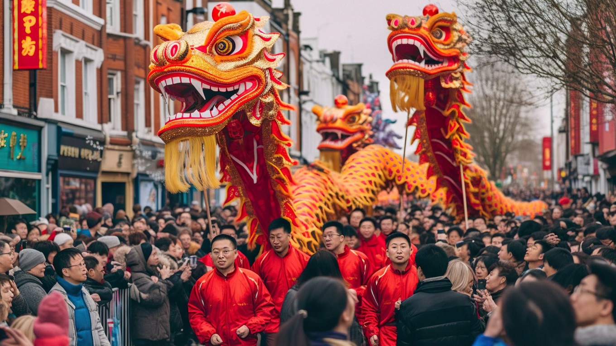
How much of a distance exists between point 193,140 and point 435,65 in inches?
177

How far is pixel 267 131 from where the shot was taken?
8.25 meters

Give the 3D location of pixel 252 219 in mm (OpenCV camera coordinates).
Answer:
(-597, 498, 8836)

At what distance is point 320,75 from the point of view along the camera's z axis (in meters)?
49.7

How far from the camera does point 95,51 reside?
800 inches

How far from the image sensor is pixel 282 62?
37.8 meters

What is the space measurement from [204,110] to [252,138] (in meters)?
0.91

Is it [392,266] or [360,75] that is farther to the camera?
[360,75]

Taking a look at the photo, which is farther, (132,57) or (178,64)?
(132,57)

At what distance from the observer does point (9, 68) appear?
15.8 metres

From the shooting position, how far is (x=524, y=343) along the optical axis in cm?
310

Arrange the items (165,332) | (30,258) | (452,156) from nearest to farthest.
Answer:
(30,258)
(165,332)
(452,156)

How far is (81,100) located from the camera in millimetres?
19719

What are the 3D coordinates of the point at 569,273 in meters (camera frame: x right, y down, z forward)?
(1.59, 0.61, 5.04)

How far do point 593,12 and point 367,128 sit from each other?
647 cm

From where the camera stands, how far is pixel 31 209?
12.3m

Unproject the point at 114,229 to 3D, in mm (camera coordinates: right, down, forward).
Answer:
(-2681, 786, 11484)

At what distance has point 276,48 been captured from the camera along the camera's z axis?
1452 inches

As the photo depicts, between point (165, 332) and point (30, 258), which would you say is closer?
point (30, 258)

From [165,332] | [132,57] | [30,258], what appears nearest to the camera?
[30,258]

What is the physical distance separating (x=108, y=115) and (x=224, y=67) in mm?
15331

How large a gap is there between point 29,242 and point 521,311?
25.1 feet

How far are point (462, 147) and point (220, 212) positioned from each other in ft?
21.8
